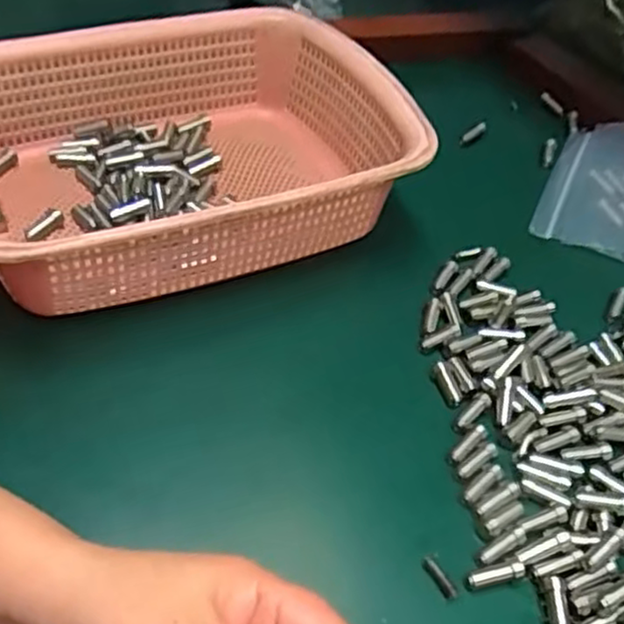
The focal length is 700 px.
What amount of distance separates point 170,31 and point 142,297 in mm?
230

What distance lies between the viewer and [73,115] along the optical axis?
0.555m

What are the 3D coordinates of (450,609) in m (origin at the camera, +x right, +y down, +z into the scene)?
(0.064, 0.139, 0.313)

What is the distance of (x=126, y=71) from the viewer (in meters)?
0.545

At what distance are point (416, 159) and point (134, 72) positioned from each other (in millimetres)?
242

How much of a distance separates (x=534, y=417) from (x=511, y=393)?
0.018m

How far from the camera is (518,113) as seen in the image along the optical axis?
65.3cm

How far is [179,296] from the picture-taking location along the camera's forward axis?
44.4cm

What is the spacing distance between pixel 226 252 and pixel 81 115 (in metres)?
0.218

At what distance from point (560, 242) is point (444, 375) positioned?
0.179 m

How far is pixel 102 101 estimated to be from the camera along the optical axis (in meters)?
0.557

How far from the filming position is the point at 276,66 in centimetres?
58.4

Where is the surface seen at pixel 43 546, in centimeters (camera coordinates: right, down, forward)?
(-10.0, 8.7, 24.3)

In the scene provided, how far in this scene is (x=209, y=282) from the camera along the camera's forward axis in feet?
1.454

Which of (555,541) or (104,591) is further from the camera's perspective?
(555,541)

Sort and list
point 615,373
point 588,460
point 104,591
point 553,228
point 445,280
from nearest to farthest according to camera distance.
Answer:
1. point 104,591
2. point 588,460
3. point 615,373
4. point 445,280
5. point 553,228

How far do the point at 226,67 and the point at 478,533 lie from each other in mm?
406

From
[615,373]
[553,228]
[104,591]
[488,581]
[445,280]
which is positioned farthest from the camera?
[553,228]

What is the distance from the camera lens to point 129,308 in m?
0.428

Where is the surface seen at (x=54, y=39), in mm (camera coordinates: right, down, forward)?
(-185, -189, 521)

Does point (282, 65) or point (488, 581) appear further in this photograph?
point (282, 65)

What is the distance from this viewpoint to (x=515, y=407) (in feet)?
1.300

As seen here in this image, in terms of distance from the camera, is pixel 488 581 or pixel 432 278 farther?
pixel 432 278
